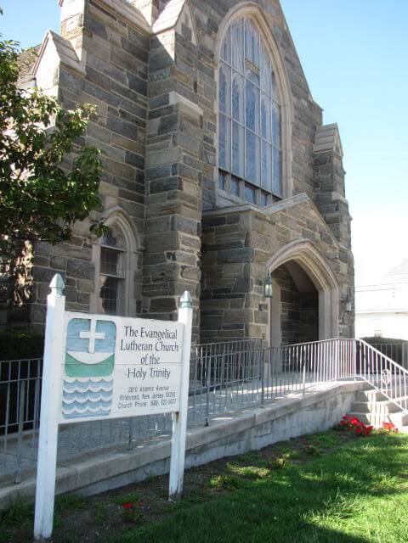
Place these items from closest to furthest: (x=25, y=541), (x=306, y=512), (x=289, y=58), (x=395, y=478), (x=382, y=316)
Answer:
(x=25, y=541) → (x=306, y=512) → (x=395, y=478) → (x=289, y=58) → (x=382, y=316)

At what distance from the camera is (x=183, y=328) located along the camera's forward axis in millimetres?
6031

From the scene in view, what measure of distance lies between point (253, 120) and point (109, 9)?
6.74 meters

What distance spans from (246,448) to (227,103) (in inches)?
417

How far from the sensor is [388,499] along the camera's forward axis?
6.07 metres

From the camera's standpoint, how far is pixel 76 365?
194 inches

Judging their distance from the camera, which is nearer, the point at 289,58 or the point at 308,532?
the point at 308,532

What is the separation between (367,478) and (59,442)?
11.9 ft

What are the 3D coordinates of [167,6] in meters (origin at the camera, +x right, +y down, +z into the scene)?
(-0.81, -5.83, 12.88)

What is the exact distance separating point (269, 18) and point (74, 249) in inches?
461

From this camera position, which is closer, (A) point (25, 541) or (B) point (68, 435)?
(A) point (25, 541)

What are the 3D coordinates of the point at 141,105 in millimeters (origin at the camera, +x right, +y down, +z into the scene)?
(-1302, -3463, 12219)

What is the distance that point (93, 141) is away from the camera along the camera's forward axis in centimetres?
1104

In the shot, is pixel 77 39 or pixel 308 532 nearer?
pixel 308 532

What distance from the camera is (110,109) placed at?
37.9 ft

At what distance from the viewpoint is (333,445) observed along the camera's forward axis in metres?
9.34

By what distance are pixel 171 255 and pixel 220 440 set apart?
4655 millimetres

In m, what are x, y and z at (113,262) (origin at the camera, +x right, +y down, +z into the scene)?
(-1.80, -0.18, 11.68)

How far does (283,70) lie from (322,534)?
54.1 feet

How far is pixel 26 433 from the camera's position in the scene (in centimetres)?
739

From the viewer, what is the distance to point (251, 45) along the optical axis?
695 inches

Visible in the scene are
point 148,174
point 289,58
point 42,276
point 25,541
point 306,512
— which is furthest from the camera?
point 289,58

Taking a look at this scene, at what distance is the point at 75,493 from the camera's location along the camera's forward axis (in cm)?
562
